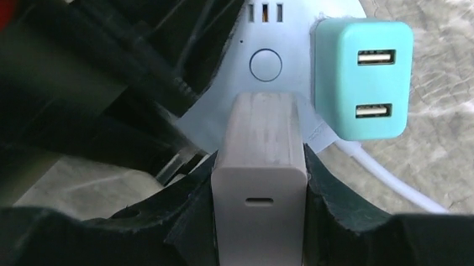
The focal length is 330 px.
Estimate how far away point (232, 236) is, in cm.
10.6
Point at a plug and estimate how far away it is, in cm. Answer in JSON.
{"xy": [257, 163], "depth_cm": 10.0}
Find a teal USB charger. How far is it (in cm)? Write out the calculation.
Pixel: (363, 80)
Opposite edges: (362, 18), (362, 140)
Size in the image = 140 - 18 = 122 px
True size ≈ 4.6 cm
Depth = focal length * true size / size in the image = 330 * 4.6 / 122 = 12.4 cm
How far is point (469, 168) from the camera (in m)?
0.192
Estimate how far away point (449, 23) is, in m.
0.167
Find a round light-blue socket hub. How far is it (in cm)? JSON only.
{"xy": [290, 3], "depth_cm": 15.3}
